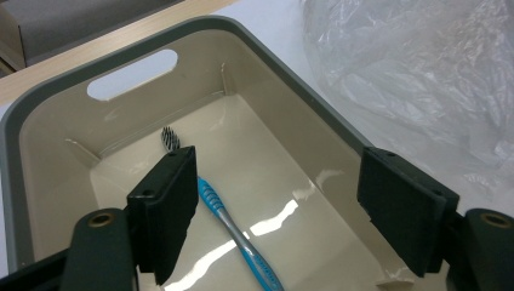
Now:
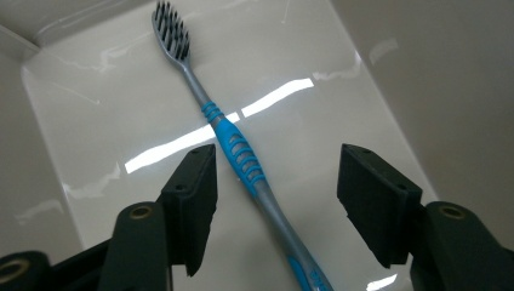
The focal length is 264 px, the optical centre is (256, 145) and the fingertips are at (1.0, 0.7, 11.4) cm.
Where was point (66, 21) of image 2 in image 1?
[115, 144]
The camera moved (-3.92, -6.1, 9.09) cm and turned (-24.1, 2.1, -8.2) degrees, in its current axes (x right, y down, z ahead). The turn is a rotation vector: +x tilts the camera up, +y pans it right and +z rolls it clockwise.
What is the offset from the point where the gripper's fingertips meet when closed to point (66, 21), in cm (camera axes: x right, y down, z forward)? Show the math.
In image 1: (115, 144)
Lens distortion: small
Corrected for the turn = (115, 144) rotated by (24.1, -2.1, 8.2) degrees = (95, 0)
Parallax in x = 95 - 66 = 29 px
Pixels from centre = 95 - 256 = -161 px
Depth = (focal length * move right - pixels from centre * move ahead) / parallax = (264 * (-3.92) - (-161) * 9.09) / 29 = (-1034.88 - (-1463.49)) / 29 = 428.61 / 29 = 14.8 cm
Right of the camera ~ -10.8 cm
Down from the camera ~ -7.1 cm
Offset = (right, down, depth) - fingertips = (-10.8, -7.1, 14.8) - (1.0, 0.7, 11.4) = (-11.8, -7.8, 3.4) cm
Between the fingers? no
